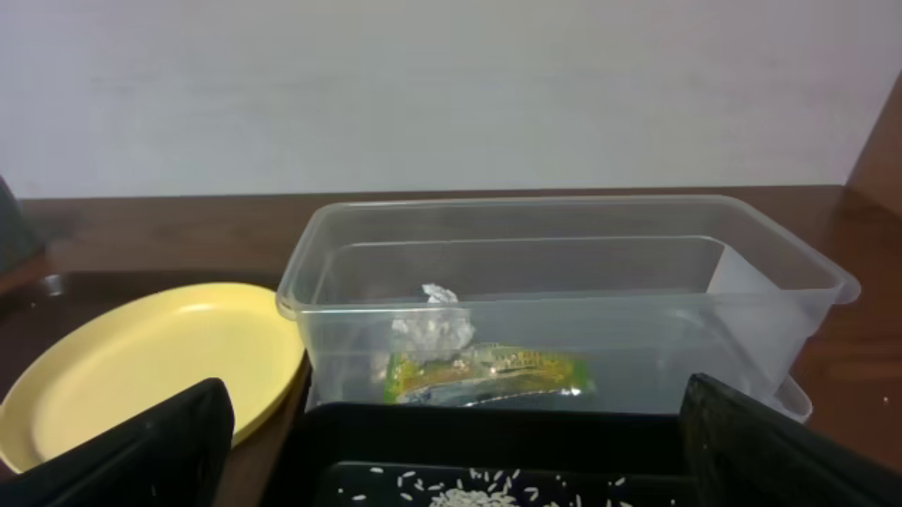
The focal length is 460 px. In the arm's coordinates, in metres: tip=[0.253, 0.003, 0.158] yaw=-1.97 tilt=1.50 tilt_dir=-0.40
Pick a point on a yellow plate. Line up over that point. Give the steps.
Yellow plate: pixel (195, 333)
Where the gripper would land: below the image
Offset right in the image ≈ -0.210 m
Offset up in the image ≈ 0.222 m
Image right, in the arm's axes = (cos(yaw), sin(yaw)) = (cos(-1.97), sin(-1.97)) = (-0.389, -0.921)
Image up, in the arm's axes = (-sin(yaw), cos(yaw)) = (0.921, -0.389)
Move = offset right × image right + offset up × image up = -0.210 × (-0.389, -0.921) + 0.222 × (0.921, -0.389) = (0.286, 0.107) m
Target = tip + move = (0.253, 0.003) + (0.286, 0.107) = (0.539, 0.110) m
Distance to move = √(0.286² + 0.107²) = 0.305 m
Lined up to begin with (within 0.02 m)? 0.305 ≥ 0.02, so no
